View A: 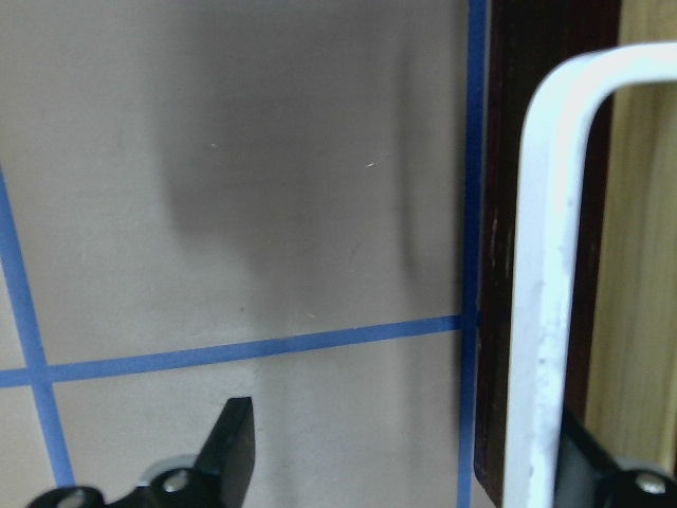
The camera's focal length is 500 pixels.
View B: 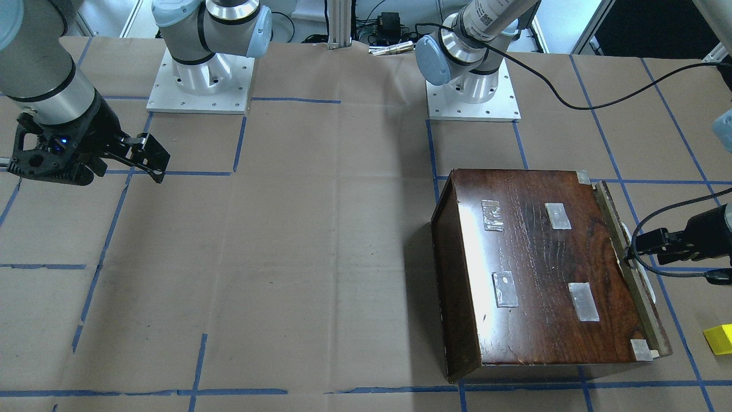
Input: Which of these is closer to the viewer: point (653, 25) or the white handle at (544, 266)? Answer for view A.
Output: The white handle at (544, 266).
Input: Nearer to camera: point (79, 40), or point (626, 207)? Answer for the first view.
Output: Point (626, 207).
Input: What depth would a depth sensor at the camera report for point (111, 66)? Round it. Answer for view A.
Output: 23 cm.
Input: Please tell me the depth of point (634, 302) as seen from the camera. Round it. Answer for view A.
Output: 17 cm.
